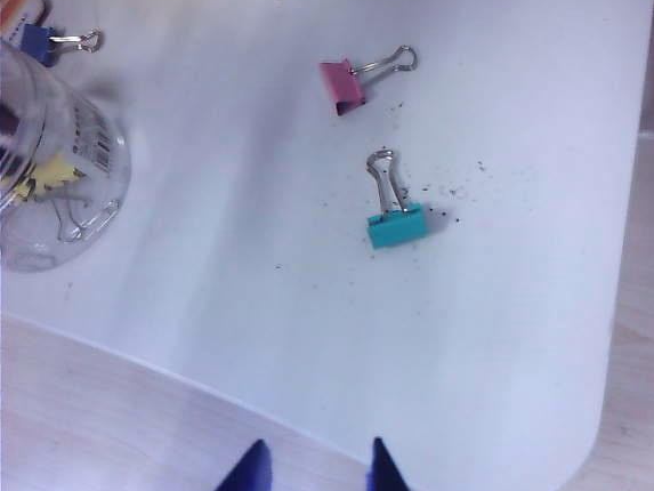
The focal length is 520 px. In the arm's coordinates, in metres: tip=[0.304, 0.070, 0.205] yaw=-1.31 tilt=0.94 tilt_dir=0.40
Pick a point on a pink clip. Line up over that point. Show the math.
Pink clip: pixel (340, 77)
Where the gripper would land: (412, 448)
Error right in the image ≈ -0.031 m
Error up in the image ≈ 0.173 m
Image right, in the arm's axes = (cos(yaw), sin(yaw)) = (cos(-1.31), sin(-1.31)) = (0.258, -0.966)
Image up, in the arm's axes = (-sin(yaw), cos(yaw)) = (0.966, 0.258)
Move = error right × image right + error up × image up = -0.031 × (0.258, -0.966) + 0.173 × (0.966, 0.258) = (0.159, 0.075) m
New position = tip + move = (0.304, 0.070) + (0.159, 0.075) = (0.463, 0.145) m
Distance to move = √(0.159² + 0.075²) = 0.176 m
Lined up already (within 0.02 m)? 0.176 ≥ 0.02, so no
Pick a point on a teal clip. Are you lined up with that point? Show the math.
Teal clip: pixel (394, 227)
Where the gripper would land: (412, 448)
Error right in the image ≈ -0.004 m
Error up in the image ≈ 0.090 m
Image right, in the arm's axes = (cos(yaw), sin(yaw)) = (cos(-1.31), sin(-1.31)) = (0.258, -0.966)
Image up, in the arm's axes = (-sin(yaw), cos(yaw)) = (0.966, 0.258)
Move = error right × image right + error up × image up = -0.004 × (0.258, -0.966) + 0.090 × (0.966, 0.258) = (0.086, 0.027) m
New position = tip + move = (0.304, 0.070) + (0.086, 0.027) = (0.390, 0.097) m
Distance to move = √(0.086² + 0.027²) = 0.090 m
Lined up (within 0.02 m)? 0.090 ≥ 0.02, so no
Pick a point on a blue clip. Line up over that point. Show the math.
Blue clip: pixel (41, 40)
Where the gripper would land: (412, 448)
Error right in the image ≈ -0.217 m
Error up in the image ≈ 0.222 m
Image right, in the arm's axes = (cos(yaw), sin(yaw)) = (cos(-1.31), sin(-1.31)) = (0.258, -0.966)
Image up, in the arm's axes = (-sin(yaw), cos(yaw)) = (0.966, 0.258)
Move = error right × image right + error up × image up = -0.217 × (0.258, -0.966) + 0.222 × (0.966, 0.258) = (0.158, 0.267) m
New position = tip + move = (0.304, 0.070) + (0.158, 0.267) = (0.462, 0.337) m
Distance to move = √(0.158² + 0.267²) = 0.310 m
Lined up already (within 0.02 m)? 0.310 ≥ 0.02, so no
